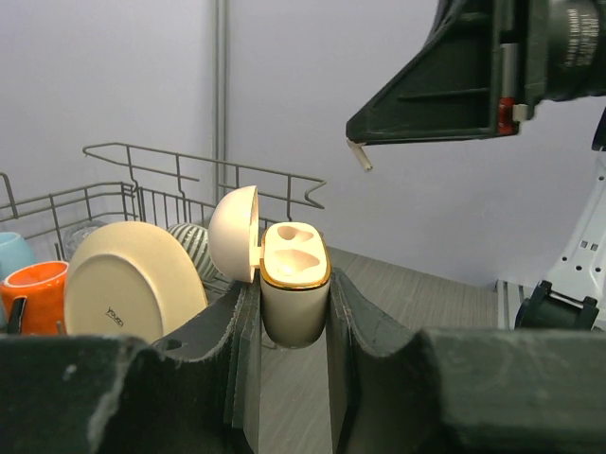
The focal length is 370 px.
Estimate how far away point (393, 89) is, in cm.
21.4
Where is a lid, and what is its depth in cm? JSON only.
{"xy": [234, 250], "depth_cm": 11.2}
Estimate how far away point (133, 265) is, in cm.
34.3
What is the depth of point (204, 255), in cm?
54.9
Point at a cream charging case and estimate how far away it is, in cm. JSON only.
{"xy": [291, 259], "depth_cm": 12.1}
